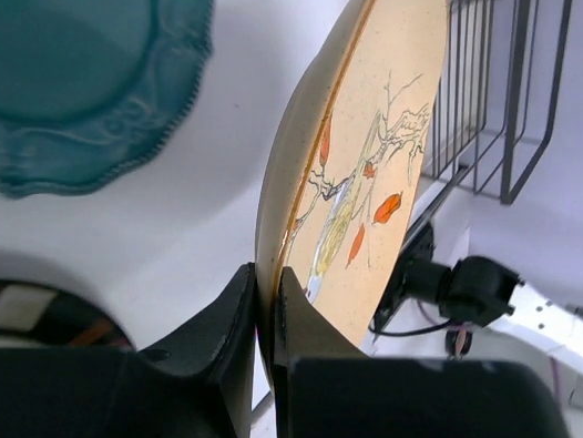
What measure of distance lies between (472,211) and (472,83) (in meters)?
0.31

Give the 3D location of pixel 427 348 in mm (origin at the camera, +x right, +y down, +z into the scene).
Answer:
(272, 260, 868)

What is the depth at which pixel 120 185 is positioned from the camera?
0.879ft

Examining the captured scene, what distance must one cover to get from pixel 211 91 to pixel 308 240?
0.17 meters

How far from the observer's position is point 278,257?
11.4 centimetres

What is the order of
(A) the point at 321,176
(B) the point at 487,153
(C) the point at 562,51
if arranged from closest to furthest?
1. (A) the point at 321,176
2. (C) the point at 562,51
3. (B) the point at 487,153

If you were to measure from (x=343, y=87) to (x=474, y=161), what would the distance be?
0.67 meters

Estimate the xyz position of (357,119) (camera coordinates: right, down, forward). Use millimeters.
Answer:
(30, -45, 196)

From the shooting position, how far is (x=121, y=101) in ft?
0.80

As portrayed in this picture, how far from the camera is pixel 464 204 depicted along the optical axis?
2.752 feet

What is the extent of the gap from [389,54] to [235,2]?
162mm

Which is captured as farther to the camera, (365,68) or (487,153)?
(487,153)

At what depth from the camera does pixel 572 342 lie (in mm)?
539

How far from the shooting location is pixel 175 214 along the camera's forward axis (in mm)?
306

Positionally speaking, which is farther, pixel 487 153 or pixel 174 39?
pixel 487 153

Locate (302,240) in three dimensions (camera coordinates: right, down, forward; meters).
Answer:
(0.004, 0.008, 0.175)

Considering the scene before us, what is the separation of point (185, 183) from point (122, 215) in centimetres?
5.3

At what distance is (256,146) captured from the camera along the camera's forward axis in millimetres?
357

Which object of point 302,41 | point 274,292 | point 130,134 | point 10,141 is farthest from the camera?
point 302,41

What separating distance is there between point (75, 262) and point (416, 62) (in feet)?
0.73

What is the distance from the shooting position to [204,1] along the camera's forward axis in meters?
0.26

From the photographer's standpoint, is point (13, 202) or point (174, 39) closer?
point (13, 202)

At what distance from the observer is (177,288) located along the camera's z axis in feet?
1.06
